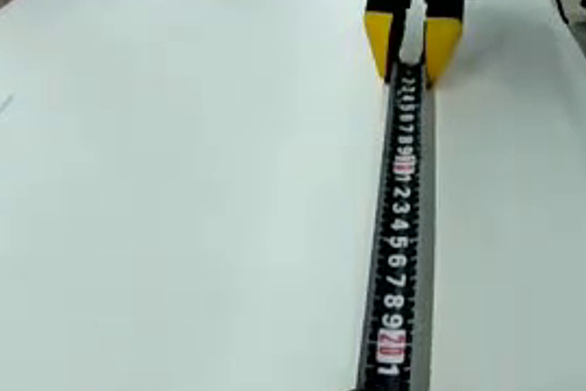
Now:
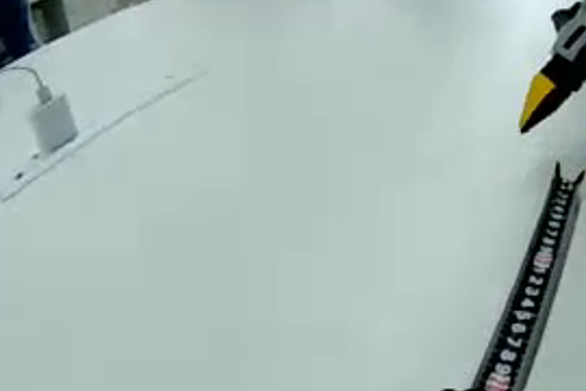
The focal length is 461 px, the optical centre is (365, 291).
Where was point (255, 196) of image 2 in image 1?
[77, 213]
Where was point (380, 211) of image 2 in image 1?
[208, 174]
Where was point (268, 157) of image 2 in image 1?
[82, 162]
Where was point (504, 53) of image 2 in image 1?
out of view
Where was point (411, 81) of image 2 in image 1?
[218, 18]
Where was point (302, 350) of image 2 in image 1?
[165, 374]
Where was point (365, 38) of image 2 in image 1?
out of view
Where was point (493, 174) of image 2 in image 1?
[326, 84]
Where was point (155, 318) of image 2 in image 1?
out of view
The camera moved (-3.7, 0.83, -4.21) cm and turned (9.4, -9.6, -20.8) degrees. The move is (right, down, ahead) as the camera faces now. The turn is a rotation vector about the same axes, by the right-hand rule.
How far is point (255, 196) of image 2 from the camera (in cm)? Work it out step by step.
In image 1: (77, 213)
Lens distortion: too large to triangulate
Depth ≈ 32.8 cm
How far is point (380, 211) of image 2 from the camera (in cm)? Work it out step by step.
In image 1: (208, 174)
Lens distortion: too large to triangulate
Depth ≈ 31.8 cm
